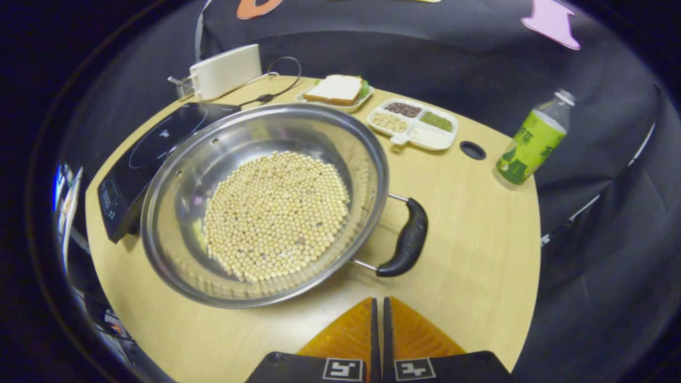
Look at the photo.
Tell me the distance from the viewpoint to the wooden table near (478, 237). Reply in plain English.
Looking through the camera, the wooden table near (478, 237) is about 0.231 meters away.
Can you tell how far the surface at (204, 242) is from the camera? Reply in plain English.
The depth of the surface at (204, 242) is 0.207 meters.
Roughly how far is the surface at (503, 310) from the pot near (263, 204) in the actual scene? Reply in plain English.
From the surface at (503, 310) to the pot near (263, 204) it is 0.312 meters.
